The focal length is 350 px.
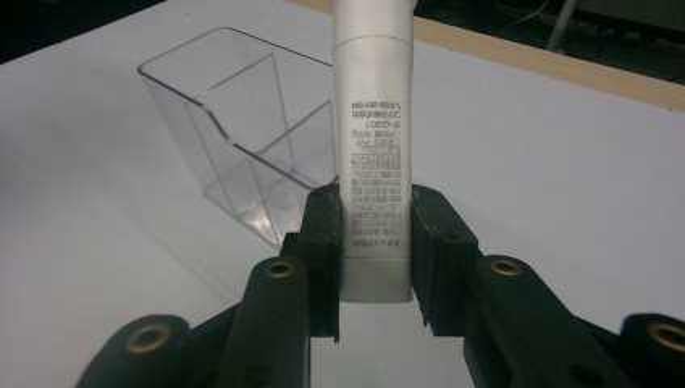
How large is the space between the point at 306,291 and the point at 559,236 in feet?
0.710

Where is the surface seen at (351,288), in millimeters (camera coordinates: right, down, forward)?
(2, 22, 81)

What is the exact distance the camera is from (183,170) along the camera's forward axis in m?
0.276

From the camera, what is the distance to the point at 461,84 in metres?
0.336

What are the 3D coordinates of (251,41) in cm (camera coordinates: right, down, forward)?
(-5.1, -8.6, 19.9)

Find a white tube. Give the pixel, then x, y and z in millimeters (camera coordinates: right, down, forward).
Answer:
(372, 146), at (7, -10, 77)

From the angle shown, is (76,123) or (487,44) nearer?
(76,123)

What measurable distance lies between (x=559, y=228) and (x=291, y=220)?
0.570ft

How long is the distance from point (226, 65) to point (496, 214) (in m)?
0.199

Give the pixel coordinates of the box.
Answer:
[243, 146]

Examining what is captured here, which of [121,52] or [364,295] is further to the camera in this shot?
[121,52]

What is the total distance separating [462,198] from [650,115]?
0.641 ft

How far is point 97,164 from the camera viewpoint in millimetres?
284

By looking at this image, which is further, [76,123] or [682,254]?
[76,123]

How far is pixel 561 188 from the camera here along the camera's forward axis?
0.248m

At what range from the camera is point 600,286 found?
20.0cm

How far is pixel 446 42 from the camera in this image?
433 mm

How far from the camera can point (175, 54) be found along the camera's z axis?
0.193m

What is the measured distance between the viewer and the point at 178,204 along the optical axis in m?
0.253
